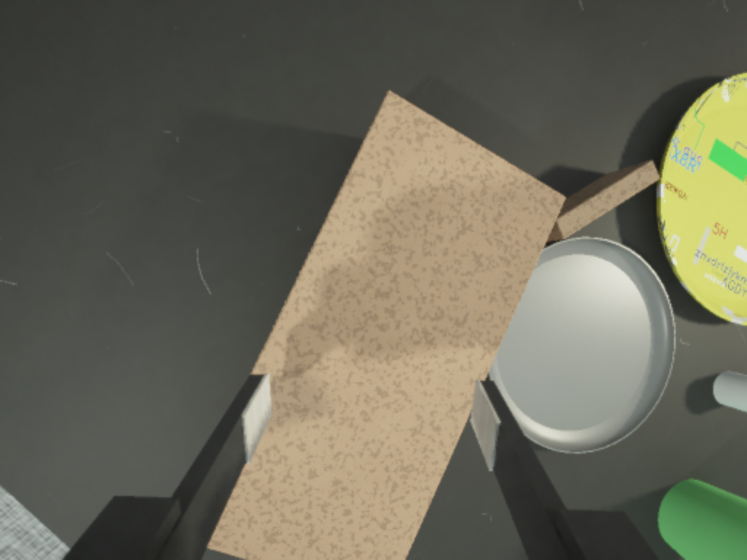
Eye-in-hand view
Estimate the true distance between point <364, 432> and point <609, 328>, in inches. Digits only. 9.2
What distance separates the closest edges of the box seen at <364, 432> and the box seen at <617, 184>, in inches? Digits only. 0.8
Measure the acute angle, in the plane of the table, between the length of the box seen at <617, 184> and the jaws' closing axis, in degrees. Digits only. 32
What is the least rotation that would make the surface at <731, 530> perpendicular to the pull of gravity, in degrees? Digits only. 83
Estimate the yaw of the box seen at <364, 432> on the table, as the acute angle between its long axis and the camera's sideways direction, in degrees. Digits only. 64
